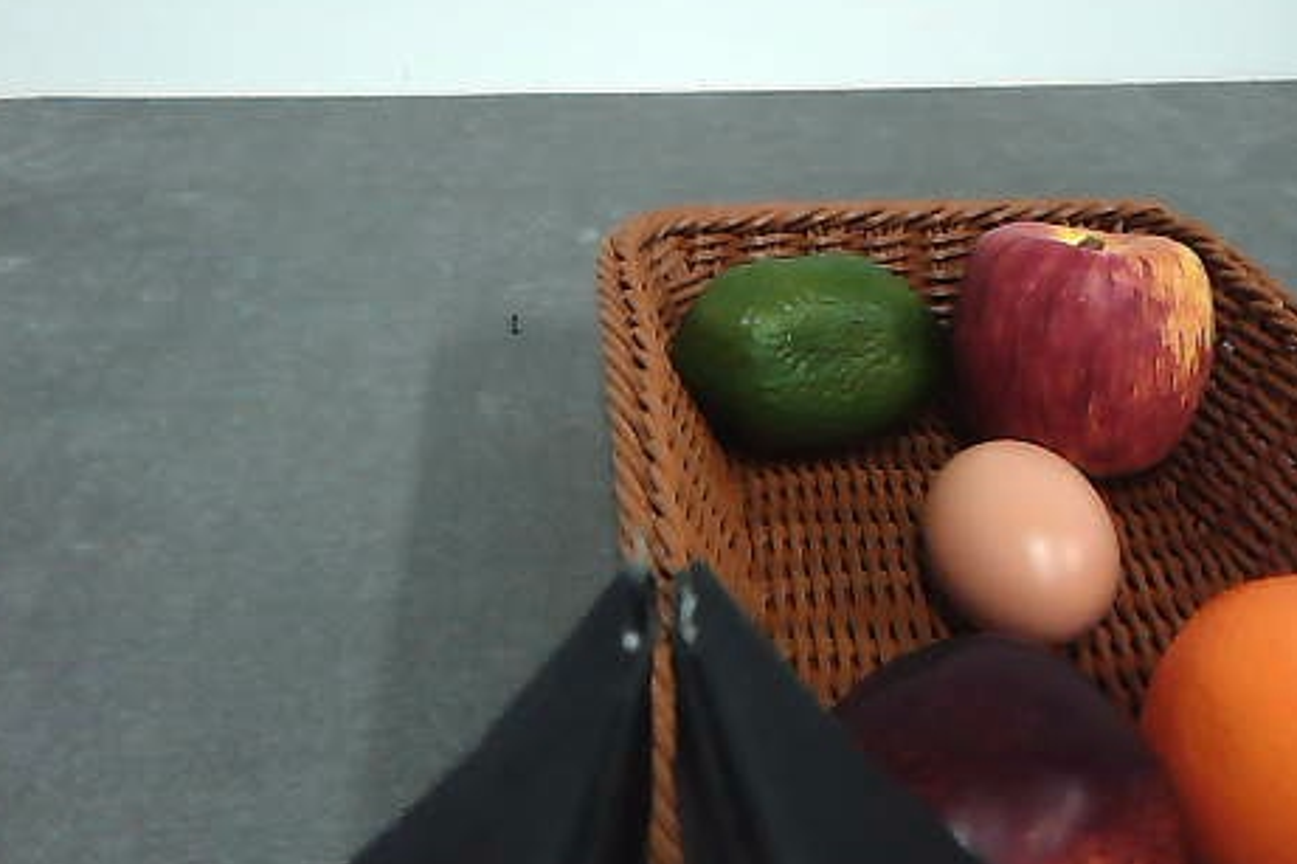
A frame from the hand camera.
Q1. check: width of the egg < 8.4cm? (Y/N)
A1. Y

